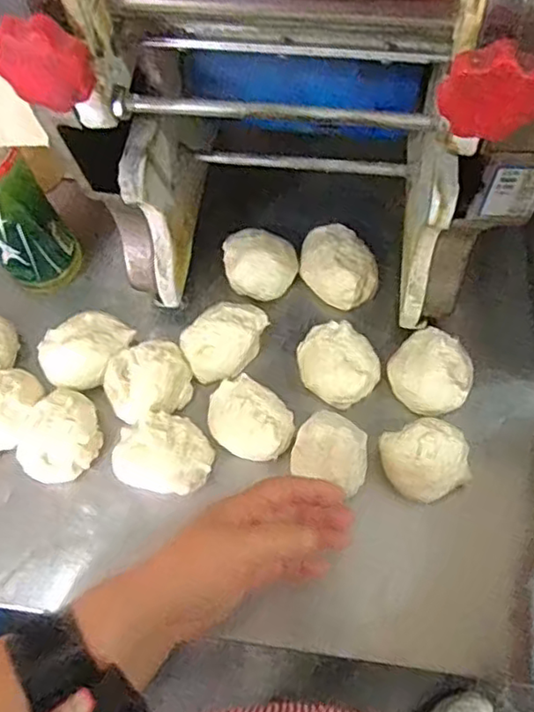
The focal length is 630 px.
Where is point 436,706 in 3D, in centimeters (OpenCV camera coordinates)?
(31.1, 64.2, 111.0)

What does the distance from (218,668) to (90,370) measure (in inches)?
32.85

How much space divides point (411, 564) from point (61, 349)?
0.87m

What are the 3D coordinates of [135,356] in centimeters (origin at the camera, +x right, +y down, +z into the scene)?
(-11.3, 0.1, 54.7)

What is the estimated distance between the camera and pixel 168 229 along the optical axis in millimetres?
523

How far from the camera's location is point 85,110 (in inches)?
14.59

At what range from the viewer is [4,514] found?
1.755 feet

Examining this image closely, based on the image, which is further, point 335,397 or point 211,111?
point 335,397

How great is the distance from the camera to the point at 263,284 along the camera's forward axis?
578 mm

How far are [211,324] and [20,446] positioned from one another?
189 mm

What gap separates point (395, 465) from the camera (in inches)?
19.47

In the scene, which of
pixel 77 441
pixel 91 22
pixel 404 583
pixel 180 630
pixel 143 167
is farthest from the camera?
pixel 404 583

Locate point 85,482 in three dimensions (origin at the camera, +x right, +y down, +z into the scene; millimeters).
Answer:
(-155, 108, 535)

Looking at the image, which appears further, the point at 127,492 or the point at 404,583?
the point at 404,583

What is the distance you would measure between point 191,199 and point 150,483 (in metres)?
0.26

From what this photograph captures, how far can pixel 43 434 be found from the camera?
0.52 meters

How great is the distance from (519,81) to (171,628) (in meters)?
0.33

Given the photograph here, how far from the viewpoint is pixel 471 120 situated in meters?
0.29

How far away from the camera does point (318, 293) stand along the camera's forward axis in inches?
23.07

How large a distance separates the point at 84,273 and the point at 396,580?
34.11 inches

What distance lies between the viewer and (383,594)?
1.18 meters

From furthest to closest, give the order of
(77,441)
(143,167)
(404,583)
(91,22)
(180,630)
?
(404,583)
(77,441)
(143,167)
(180,630)
(91,22)

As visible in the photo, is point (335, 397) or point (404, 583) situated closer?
point (335, 397)
